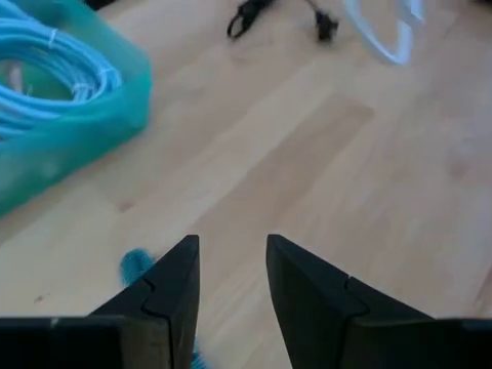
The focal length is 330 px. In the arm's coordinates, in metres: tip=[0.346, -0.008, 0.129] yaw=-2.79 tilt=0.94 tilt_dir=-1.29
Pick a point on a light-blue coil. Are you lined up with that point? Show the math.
Light-blue coil: pixel (4, 71)
Where the gripper would land if lowered vertically: (198, 328)
Offset right in the picture: about -0.180 m
Offset up in the picture: about 0.208 m
Picture right, in the arm's axes = (cos(yaw), sin(yaw)) = (cos(-2.79), sin(-2.79)) = (-0.939, -0.344)
Picture up, in the arm's axes = (-sin(yaw), cos(yaw)) = (0.344, -0.939)
Move = offset right * picture right + offset up * picture up = -0.180 * (-0.939, -0.344) + 0.208 * (0.344, -0.939) = (0.241, -0.133) m
New position = tip + move = (0.346, -0.008) + (0.241, -0.133) = (0.587, -0.141) m
Distance to move = sqrt(0.241^2 + (-0.133)^2) = 0.275 m
Lined up (within 0.02 m)? 0.275 >= 0.02, so no
